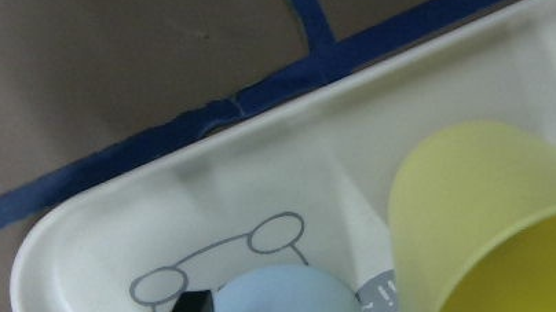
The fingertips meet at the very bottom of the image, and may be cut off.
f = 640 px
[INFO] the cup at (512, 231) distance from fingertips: 0.042 m.
